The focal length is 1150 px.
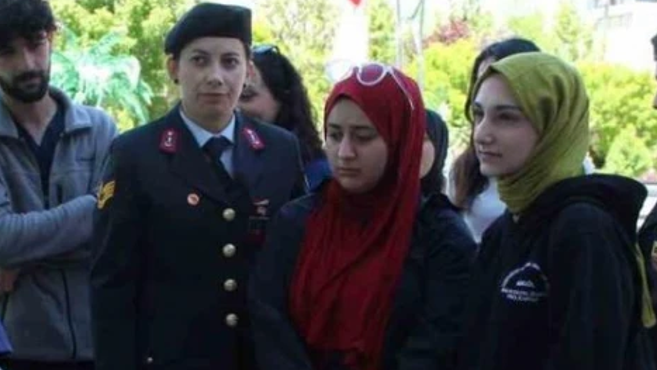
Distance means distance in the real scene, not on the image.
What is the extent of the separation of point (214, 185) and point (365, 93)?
51cm

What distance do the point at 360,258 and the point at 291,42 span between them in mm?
27715

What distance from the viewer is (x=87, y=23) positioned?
2316 cm

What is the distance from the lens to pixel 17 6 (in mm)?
3012

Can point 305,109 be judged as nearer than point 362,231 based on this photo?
No

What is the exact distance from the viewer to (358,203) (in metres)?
2.41

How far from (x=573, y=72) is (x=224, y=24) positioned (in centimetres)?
93

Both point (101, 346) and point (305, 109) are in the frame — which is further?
point (305, 109)

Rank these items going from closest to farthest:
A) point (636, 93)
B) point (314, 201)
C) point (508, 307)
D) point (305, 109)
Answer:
point (508, 307), point (314, 201), point (305, 109), point (636, 93)

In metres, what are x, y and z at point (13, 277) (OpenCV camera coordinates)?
(-0.82, 0.24, 2.96)

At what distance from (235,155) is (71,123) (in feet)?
1.94

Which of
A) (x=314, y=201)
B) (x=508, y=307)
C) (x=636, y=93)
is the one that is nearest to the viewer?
(x=508, y=307)

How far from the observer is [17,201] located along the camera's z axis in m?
3.01

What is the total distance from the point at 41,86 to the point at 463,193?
1.49 metres

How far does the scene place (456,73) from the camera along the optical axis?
2306 centimetres

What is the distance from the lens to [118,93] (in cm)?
2150

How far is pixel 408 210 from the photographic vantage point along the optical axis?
2.39 m

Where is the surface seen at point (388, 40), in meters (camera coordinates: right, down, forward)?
(1.62, -3.90, 31.76)

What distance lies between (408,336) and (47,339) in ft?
3.55

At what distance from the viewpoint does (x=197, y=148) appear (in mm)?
2721

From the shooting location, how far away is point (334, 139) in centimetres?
239

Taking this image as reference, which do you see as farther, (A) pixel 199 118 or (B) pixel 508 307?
(A) pixel 199 118

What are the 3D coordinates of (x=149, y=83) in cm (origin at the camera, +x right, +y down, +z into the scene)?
(-366, -206, 2366)
